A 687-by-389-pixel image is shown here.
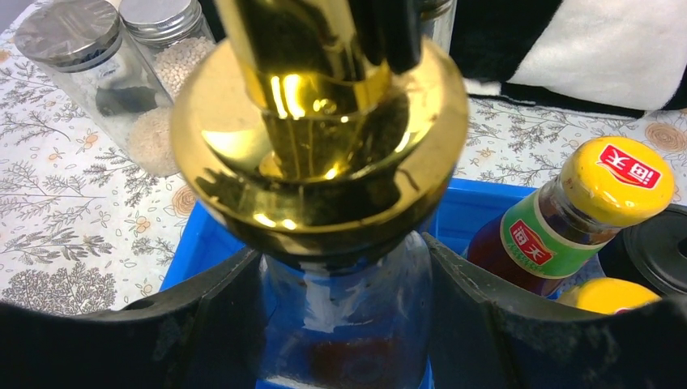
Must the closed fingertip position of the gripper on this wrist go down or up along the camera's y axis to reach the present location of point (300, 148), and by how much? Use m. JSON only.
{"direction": "up", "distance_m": 0.027}

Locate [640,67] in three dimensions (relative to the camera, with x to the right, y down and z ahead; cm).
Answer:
(27.5, -12.3, 32.5)

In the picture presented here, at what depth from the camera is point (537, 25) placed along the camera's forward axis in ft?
1.06

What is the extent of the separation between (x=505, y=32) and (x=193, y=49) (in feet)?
0.94

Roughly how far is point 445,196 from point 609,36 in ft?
0.74

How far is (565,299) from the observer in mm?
107

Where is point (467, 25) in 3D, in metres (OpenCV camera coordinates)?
(0.117, -0.168, 0.338)

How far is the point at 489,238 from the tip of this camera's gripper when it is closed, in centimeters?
8.8

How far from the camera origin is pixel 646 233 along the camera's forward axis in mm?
192

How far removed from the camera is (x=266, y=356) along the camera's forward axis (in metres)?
0.12

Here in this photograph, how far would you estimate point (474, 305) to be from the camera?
0.263 ft

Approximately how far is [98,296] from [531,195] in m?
0.35

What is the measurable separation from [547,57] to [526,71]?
0.02m

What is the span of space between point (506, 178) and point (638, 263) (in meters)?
0.17

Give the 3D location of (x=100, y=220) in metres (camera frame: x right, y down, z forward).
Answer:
(-0.242, 0.022, 0.342)

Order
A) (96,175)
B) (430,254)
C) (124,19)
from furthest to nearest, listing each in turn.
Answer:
(96,175)
(124,19)
(430,254)

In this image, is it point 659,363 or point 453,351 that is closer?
point 659,363

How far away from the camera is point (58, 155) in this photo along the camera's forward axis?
0.39 meters

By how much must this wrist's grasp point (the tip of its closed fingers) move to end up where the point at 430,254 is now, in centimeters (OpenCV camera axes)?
(3.0, 0.1, -2.9)

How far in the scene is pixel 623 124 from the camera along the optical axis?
37.5cm

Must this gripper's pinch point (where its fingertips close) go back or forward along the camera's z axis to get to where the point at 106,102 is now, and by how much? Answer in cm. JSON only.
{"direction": "forward", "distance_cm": 12.4}

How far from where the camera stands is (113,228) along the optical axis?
1.109ft

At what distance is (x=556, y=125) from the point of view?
37.9 cm

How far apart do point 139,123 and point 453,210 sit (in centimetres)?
27.4

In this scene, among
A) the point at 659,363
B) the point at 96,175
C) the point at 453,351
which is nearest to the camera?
the point at 659,363

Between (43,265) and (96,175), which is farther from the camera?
(96,175)

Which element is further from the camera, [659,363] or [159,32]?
[159,32]
